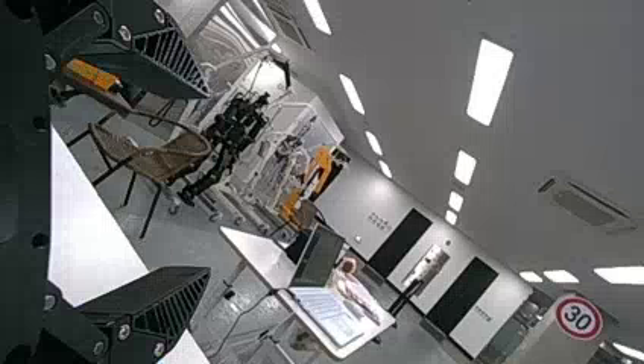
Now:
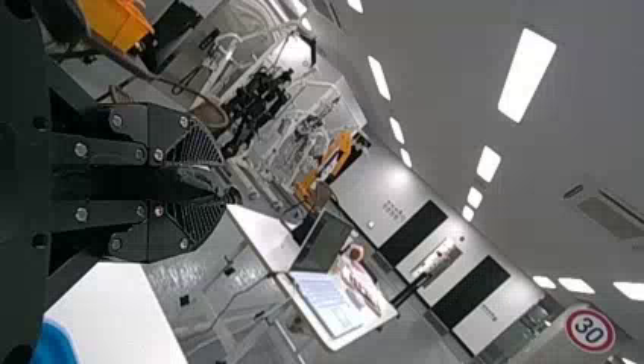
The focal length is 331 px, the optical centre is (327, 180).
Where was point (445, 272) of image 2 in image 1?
[436, 277]
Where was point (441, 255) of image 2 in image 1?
[430, 261]
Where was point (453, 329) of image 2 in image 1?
[450, 334]
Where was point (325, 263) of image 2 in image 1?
[322, 277]
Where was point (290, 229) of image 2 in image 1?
[284, 248]
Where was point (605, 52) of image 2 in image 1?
[556, 56]
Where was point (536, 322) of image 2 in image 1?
[529, 317]
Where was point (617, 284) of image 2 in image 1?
[598, 270]
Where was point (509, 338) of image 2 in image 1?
[505, 337]
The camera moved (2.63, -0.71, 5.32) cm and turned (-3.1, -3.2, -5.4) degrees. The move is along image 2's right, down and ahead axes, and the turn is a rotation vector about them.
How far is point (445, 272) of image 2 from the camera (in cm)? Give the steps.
Match in image 1: (436, 277)
Lens distortion: small
Corrected for the turn = (436, 277) rotated by (3.1, 3.2, 5.4) degrees = (446, 270)
Parallax in y = 270 - 272 = -2 px, too small to triangulate
Estimated depth ≈ 885.0 cm
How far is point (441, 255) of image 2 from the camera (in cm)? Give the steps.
Match in image 1: (430, 261)
Lens distortion: small
Corrected for the turn = (430, 261) rotated by (3.1, 3.2, 5.4) degrees = (442, 254)
Parallax in x = 442 - 441 = 1 px, too small to triangulate
Estimated depth ≈ 887.3 cm
